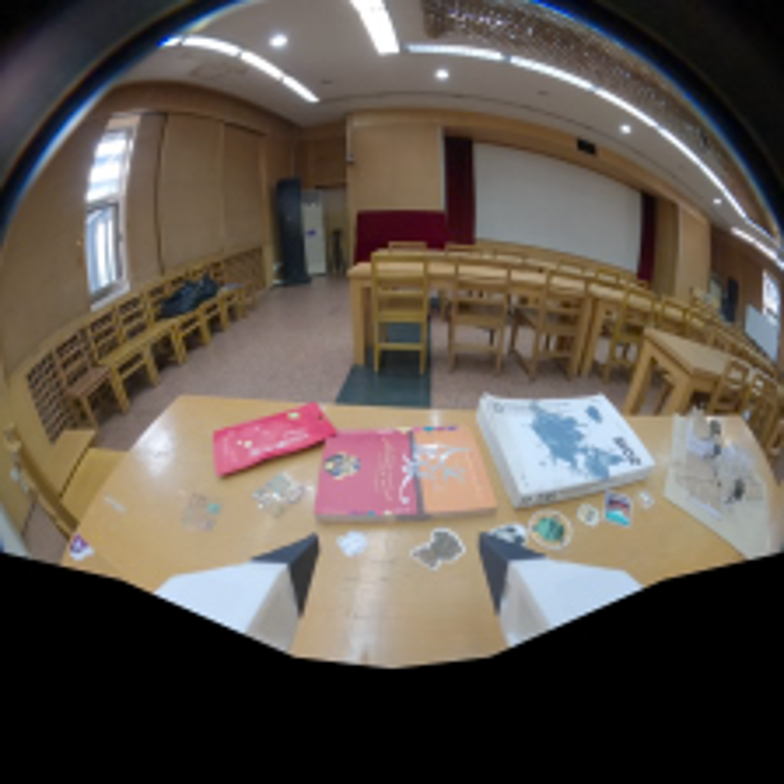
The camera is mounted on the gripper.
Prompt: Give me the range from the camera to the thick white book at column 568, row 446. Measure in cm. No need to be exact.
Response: Maybe 43 centimetres.

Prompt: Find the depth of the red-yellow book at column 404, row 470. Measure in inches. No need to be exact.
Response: Somewhere near 17 inches.

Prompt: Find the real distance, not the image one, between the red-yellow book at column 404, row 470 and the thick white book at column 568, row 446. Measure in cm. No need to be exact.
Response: approx 27 centimetres

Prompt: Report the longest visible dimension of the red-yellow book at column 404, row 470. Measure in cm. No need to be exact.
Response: I'd say 24 centimetres.

